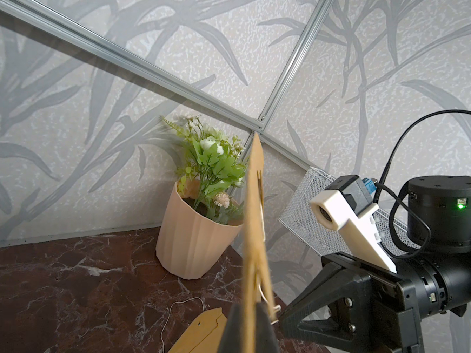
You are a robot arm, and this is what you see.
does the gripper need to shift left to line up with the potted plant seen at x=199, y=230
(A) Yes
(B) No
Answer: (A)
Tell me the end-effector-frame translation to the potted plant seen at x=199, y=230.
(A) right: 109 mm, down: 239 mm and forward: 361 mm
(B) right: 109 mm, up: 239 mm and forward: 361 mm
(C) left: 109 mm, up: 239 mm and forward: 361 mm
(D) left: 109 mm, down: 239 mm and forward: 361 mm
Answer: (D)
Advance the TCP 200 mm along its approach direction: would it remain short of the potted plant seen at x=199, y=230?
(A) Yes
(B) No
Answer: (A)
